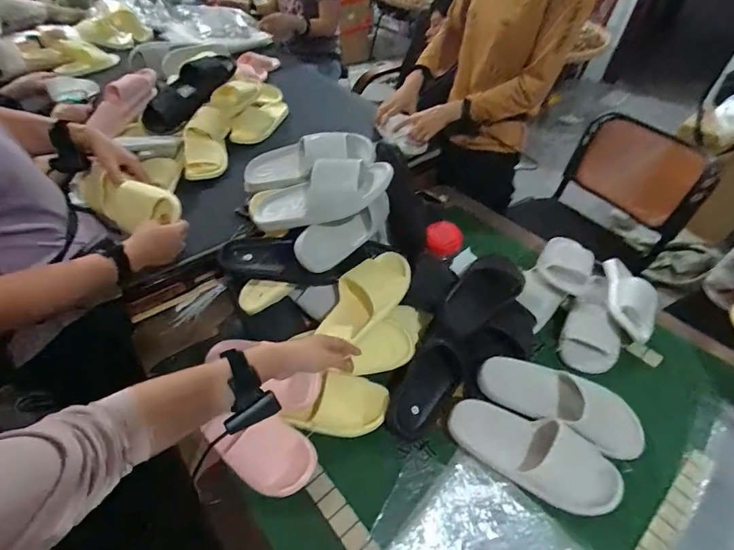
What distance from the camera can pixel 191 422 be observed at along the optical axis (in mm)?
445

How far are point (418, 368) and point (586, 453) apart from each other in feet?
0.953

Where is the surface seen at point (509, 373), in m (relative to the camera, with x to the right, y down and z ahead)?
(0.259, 0.180, 0.718)

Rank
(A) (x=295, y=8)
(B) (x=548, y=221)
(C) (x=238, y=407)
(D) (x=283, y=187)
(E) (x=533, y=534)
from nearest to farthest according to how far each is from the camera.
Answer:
(C) (x=238, y=407), (E) (x=533, y=534), (D) (x=283, y=187), (B) (x=548, y=221), (A) (x=295, y=8)

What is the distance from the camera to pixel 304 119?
4.556ft

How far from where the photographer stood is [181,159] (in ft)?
3.342

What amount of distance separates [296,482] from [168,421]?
261 mm

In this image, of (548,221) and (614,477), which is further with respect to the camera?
(548,221)

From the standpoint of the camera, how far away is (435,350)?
2.367 feet

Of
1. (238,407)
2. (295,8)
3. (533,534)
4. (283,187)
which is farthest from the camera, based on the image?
(295,8)

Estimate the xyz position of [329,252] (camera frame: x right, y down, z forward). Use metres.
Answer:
(-0.067, -0.040, 0.714)

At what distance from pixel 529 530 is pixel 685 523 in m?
0.233

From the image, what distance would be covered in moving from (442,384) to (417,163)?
0.652 m

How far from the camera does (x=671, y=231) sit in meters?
1.203

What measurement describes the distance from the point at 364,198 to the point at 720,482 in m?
0.725

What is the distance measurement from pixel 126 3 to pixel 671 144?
2.288 m

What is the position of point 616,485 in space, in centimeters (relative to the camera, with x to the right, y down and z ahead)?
(38.5, 32.5, 60.8)

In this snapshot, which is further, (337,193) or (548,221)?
(548,221)

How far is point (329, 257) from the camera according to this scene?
27.98 inches

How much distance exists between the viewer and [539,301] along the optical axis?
0.864m

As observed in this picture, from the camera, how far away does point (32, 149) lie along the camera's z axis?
74.8 centimetres

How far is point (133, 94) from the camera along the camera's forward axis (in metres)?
1.082
